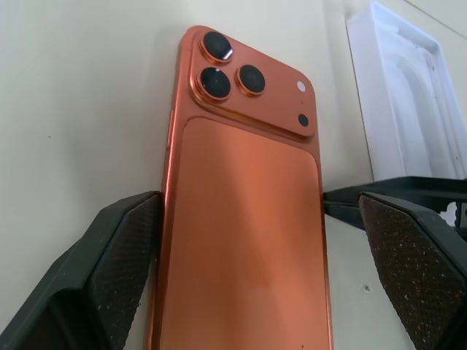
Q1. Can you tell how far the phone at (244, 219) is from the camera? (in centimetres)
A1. 10.8

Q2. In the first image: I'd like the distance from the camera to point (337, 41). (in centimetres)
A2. 19.5

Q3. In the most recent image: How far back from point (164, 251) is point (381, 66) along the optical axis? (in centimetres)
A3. 9.2

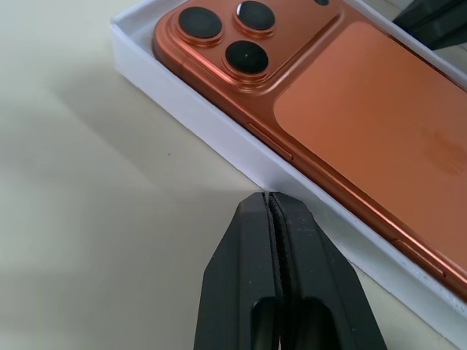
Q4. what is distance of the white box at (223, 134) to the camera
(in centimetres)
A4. 9.5

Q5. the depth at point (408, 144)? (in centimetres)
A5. 9.4

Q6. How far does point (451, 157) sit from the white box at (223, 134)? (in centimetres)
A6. 7.2

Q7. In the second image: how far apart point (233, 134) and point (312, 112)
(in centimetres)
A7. 2.4

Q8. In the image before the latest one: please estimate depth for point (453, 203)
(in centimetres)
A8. 12.3

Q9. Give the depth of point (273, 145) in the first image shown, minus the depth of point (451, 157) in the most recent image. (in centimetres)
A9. 2.9

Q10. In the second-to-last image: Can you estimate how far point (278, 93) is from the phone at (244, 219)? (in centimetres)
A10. 6.2

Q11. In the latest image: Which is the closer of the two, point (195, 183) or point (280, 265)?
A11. point (280, 265)

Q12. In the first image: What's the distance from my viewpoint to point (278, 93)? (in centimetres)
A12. 13.3

